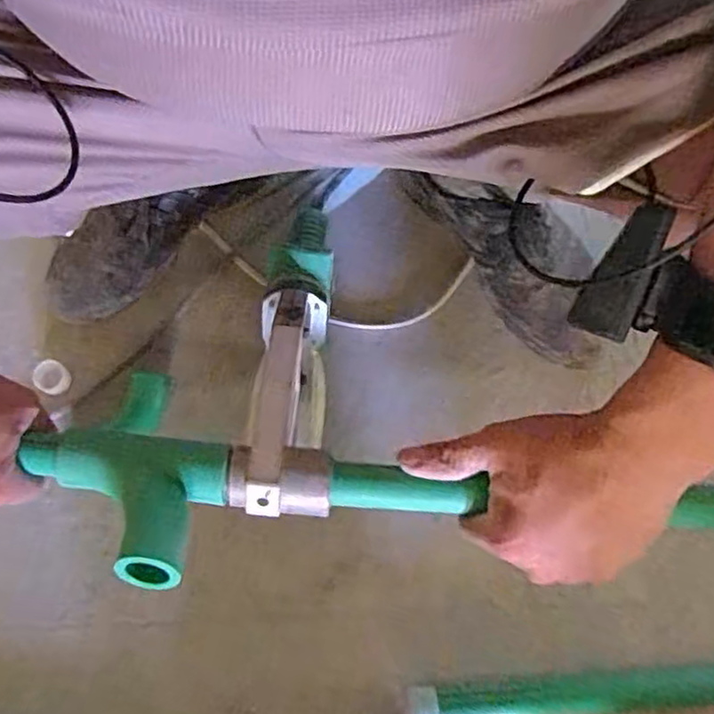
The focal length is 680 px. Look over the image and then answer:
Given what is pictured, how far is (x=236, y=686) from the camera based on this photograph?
0.554m

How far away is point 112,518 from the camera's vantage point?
23.44 inches

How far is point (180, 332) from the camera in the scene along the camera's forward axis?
610 mm

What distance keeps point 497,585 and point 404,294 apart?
0.266 meters

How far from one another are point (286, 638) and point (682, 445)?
1.198 ft

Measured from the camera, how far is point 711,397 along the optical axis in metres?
0.324

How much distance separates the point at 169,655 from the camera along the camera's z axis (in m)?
0.550

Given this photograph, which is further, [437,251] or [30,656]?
[437,251]

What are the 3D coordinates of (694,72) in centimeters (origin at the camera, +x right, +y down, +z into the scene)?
(16.0, -13.7, 32.9)

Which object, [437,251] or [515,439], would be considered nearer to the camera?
[515,439]

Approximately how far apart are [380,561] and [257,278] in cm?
27.3

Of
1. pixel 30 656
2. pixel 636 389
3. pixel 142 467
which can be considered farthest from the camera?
pixel 30 656

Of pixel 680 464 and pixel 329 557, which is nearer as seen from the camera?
pixel 680 464

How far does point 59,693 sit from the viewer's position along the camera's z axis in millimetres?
537

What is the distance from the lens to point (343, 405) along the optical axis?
2.071ft

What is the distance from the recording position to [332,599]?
0.584m

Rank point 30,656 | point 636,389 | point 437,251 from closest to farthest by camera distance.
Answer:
point 636,389, point 30,656, point 437,251

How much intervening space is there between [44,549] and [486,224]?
1.541 feet

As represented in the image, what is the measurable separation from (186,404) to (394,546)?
217 mm

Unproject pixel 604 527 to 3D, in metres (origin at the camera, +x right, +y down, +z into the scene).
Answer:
(0.124, 0.085, 0.364)

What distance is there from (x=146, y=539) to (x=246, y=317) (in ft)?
0.979

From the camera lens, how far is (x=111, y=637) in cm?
55.6

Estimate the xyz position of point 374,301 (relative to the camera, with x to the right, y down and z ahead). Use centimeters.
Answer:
(1.4, -5.5, 65.6)
